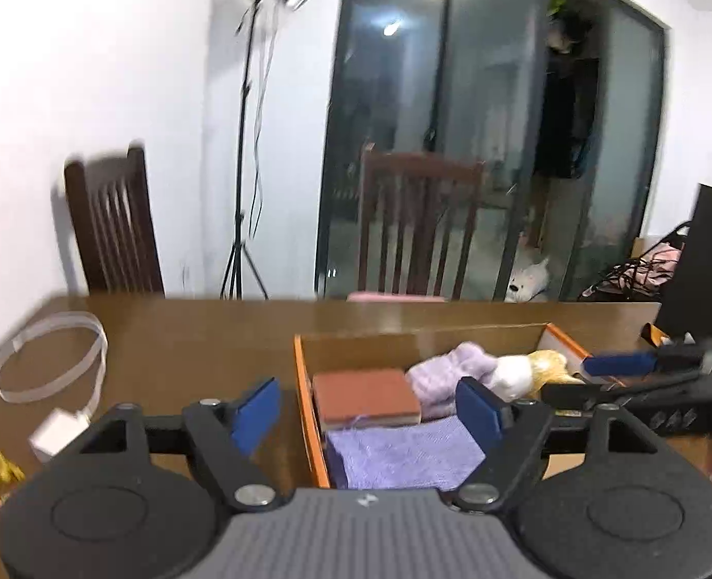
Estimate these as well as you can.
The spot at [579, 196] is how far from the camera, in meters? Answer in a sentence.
The spot at [579, 196] sits 2.31 m from the camera.

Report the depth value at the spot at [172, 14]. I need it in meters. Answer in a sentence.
Judging by eye, the spot at [172, 14] is 0.91 m from the camera.

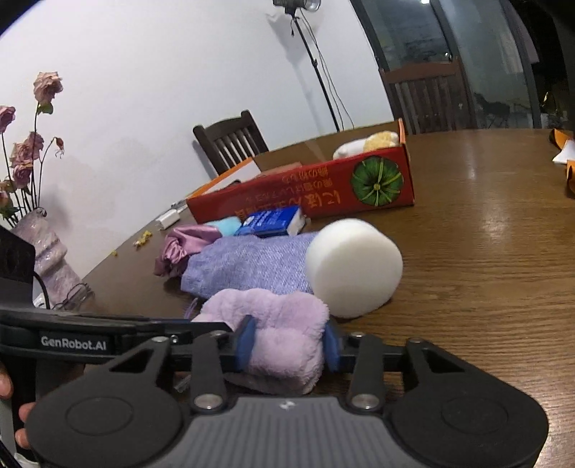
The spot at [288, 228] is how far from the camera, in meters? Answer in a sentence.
The spot at [288, 228] sits 0.29 m from the camera.

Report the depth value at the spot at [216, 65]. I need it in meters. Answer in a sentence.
Judging by eye, the spot at [216, 65] is 1.03 m from the camera.

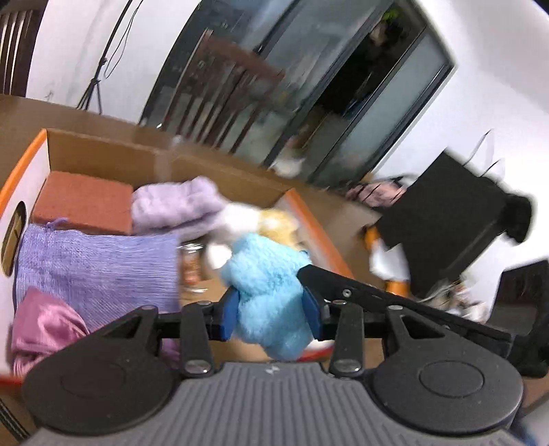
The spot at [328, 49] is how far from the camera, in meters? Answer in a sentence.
The spot at [328, 49] sits 1.66 m from the camera.

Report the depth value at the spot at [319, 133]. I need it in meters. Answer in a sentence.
Judging by eye, the spot at [319, 133] is 2.53 m from the camera.

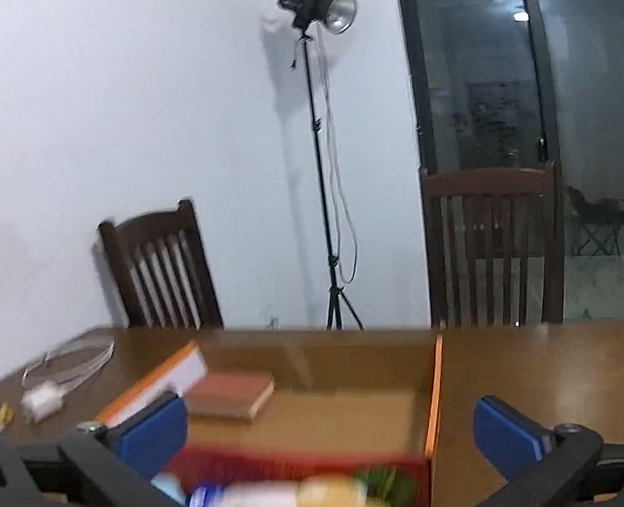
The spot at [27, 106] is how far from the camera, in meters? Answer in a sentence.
The spot at [27, 106] sits 0.83 m from the camera.

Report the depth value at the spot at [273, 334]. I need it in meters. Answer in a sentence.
Judging by eye, the spot at [273, 334] is 0.79 m from the camera.

